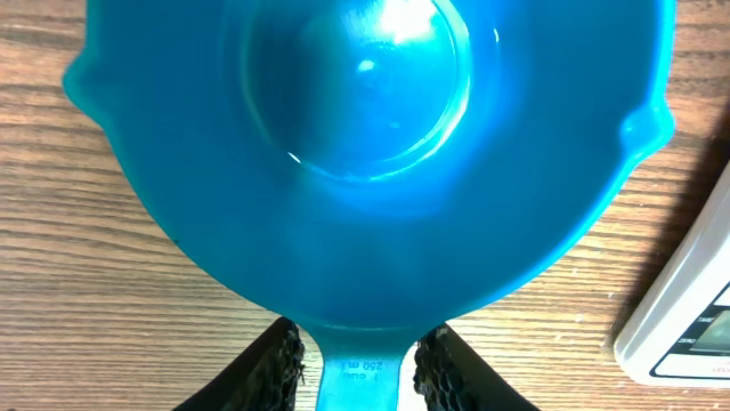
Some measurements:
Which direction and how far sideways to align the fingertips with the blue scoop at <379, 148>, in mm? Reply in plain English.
Estimate: 5mm right.
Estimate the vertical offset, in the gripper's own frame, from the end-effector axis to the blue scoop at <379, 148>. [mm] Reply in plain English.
41mm up relative to the gripper axis.
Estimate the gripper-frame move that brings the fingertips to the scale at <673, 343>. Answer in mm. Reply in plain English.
It's 106mm right, 25mm down and 22mm forward in the gripper's frame.
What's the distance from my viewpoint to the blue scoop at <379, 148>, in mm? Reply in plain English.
Approximately 104mm.
